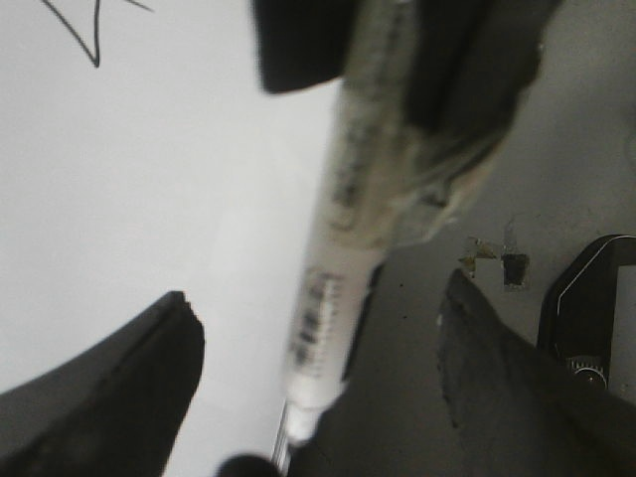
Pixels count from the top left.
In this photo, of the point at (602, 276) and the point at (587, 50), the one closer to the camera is the point at (602, 276).
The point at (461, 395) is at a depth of 103 mm.
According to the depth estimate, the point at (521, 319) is 944 mm from the camera.
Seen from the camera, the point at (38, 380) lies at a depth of 78 mm.
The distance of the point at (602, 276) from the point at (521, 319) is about 186 mm.
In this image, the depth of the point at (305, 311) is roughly 88 mm.
